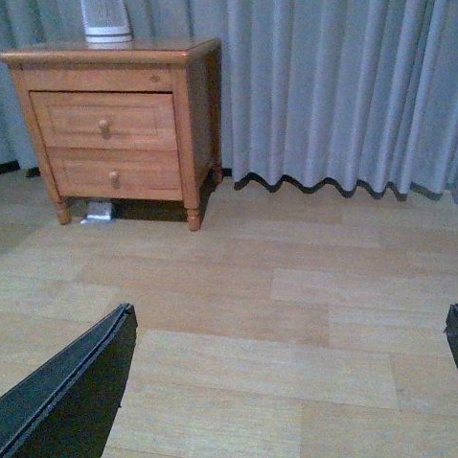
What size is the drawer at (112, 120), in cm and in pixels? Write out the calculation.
Real size ≈ 35.6 cm
Edge pixels: (37, 119), (173, 122)
Size in pixels = √((173 − 37)² + (122 − 119)²) = 136 px
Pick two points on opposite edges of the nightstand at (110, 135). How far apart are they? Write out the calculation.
Real size ≈ 53.4 cm
Edge pixels: (31, 136), (219, 134)
Size in pixels = √((219 − 31)² + (136 − 134)²) = 188 px
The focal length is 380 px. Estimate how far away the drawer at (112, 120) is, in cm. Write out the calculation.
Distance from the camera = focal length × real size ÷ size in pixels = 380 × 35.6 ÷ 136 = 99.5 cm
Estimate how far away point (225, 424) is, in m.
0.63
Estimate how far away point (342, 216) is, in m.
1.22
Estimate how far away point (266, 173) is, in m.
1.31
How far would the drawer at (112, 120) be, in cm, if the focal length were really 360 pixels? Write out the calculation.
Distance from the camera = focal length × real size ÷ size in pixels = 360 × 35.6 ÷ 136 = 94.2 cm
